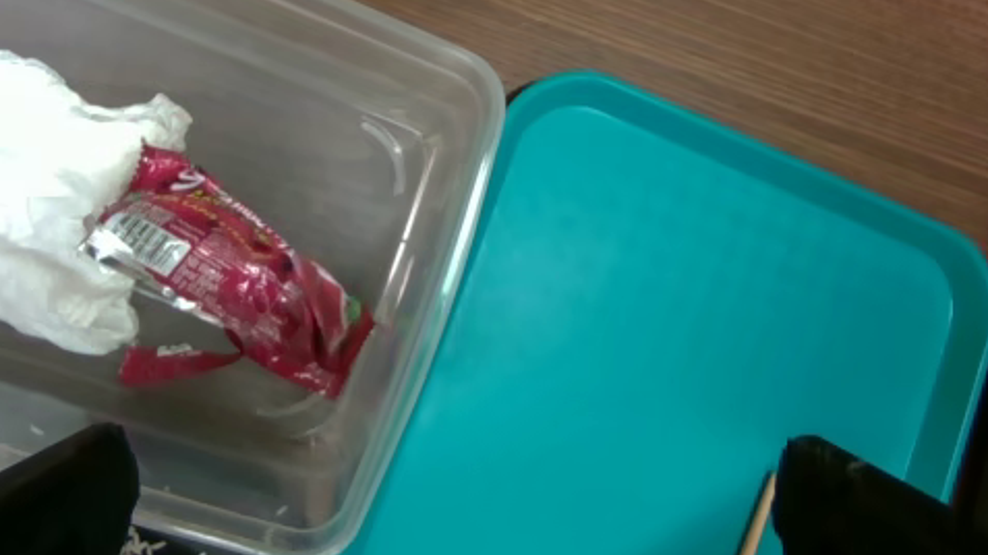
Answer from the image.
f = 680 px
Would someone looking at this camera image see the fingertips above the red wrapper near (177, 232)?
no

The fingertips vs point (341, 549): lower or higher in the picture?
higher

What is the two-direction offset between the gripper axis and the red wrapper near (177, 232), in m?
left 0.104 m, down 0.041 m

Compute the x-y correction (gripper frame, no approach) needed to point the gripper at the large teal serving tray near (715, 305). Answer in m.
right 0.137 m, down 0.124 m

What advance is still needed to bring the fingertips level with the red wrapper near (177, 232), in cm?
15.2 cm

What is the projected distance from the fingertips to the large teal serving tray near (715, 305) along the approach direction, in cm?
23.1 cm

